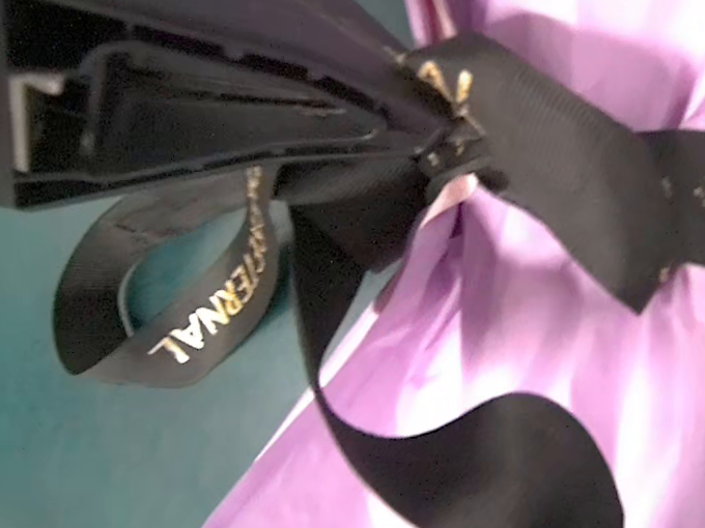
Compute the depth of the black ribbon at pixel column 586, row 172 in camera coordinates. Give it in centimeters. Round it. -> 13cm
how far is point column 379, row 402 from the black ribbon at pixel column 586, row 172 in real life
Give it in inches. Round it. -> 3in
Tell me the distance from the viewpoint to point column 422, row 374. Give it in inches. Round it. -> 7in
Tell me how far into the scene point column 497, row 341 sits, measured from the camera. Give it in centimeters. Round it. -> 16cm
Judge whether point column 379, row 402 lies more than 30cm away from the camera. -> no
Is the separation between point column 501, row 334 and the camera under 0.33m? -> yes
